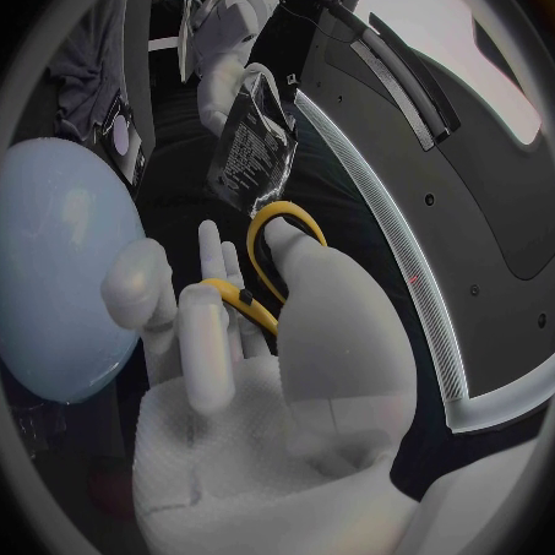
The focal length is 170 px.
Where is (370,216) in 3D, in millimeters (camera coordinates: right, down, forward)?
(882, -464, 1384)

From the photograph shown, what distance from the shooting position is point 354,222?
1242 millimetres

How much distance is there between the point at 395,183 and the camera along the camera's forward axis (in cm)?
113.6

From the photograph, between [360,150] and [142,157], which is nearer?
[142,157]

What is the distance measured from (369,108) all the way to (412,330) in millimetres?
1657

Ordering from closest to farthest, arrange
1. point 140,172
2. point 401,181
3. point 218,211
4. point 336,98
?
point 140,172
point 218,211
point 401,181
point 336,98

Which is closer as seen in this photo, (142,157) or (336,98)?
(142,157)

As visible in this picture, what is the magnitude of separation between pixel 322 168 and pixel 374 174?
50.4cm

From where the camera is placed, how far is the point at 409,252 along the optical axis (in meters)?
1.13

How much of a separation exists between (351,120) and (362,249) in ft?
4.00

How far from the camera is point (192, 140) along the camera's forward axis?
98.9cm

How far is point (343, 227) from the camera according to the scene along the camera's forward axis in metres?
1.15

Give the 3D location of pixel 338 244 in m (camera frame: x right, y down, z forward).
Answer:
(0.408, -0.177, 1.052)

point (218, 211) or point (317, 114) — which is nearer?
point (218, 211)

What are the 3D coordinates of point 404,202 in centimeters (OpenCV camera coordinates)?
(107.2, -50.2, 109.6)

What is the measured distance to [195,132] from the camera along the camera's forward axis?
1.04m

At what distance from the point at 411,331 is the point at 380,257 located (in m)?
0.53

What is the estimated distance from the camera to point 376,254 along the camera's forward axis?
118.5cm

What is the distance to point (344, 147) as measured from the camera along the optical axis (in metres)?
1.53

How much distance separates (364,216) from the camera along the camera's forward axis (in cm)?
134.0

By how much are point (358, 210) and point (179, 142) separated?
5.043 ft

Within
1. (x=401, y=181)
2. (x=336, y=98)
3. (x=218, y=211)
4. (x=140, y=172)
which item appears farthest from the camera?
(x=336, y=98)

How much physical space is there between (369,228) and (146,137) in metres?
1.55
